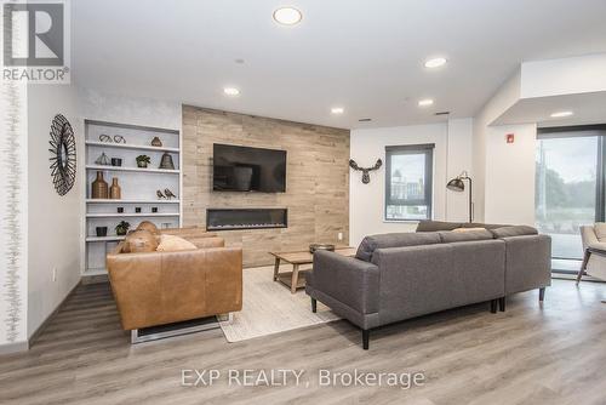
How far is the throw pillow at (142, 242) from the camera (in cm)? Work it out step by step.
Endpoints: (123, 242), (158, 241)
Real size ≈ 29.1 cm
Apparent size = √((158 - 123)² + (242 - 241)²) = 35 px
Focal length ≈ 290 px
Distance = focal length × real size / apparent size = 290 × 29.1 / 35 = 241.1 cm
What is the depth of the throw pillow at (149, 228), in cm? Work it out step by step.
Endpoints: (136, 226), (160, 233)
Real size ≈ 28.9 cm
Apparent size = √((160 - 136)² + (233 - 226)²) = 25 px
Distance = focal length × real size / apparent size = 290 × 28.9 / 25 = 335.2 cm
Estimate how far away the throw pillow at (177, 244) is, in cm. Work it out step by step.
Endpoints: (156, 247), (197, 247)
Real size ≈ 35.8 cm
Apparent size = 197 - 156 = 41 px
Distance = focal length × real size / apparent size = 290 × 35.8 / 41 = 253.2 cm
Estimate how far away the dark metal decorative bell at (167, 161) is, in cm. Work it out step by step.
Endpoints: (166, 151), (166, 169)
Real size ≈ 26.6 cm
Apparent size = 169 - 151 = 18 px
Distance = focal length × real size / apparent size = 290 × 26.6 / 18 = 428.6 cm
